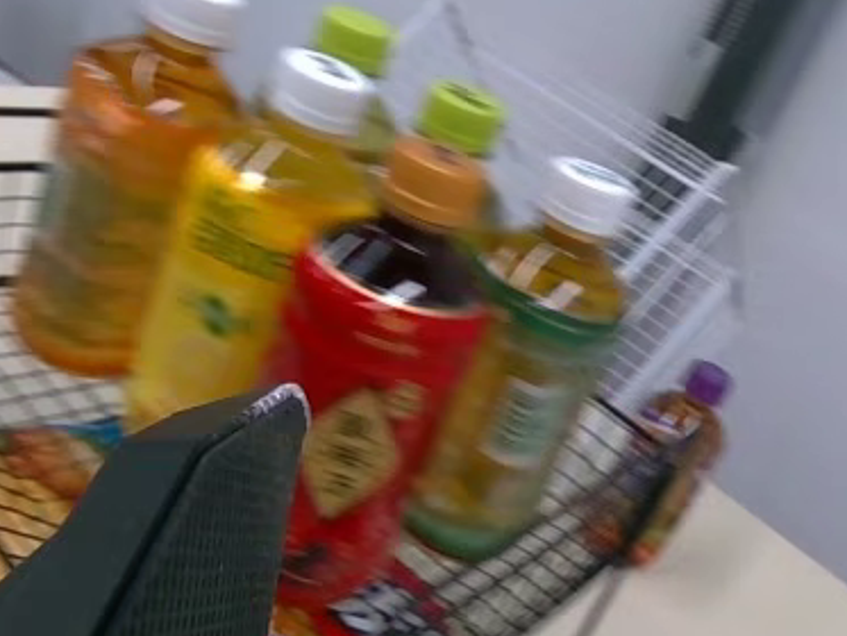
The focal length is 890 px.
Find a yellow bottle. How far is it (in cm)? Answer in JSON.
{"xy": [280, 182], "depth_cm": 26.6}
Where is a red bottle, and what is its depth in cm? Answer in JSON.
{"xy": [387, 319], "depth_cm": 24.6}
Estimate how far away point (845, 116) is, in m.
0.751
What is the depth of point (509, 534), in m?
0.357
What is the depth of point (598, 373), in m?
0.331
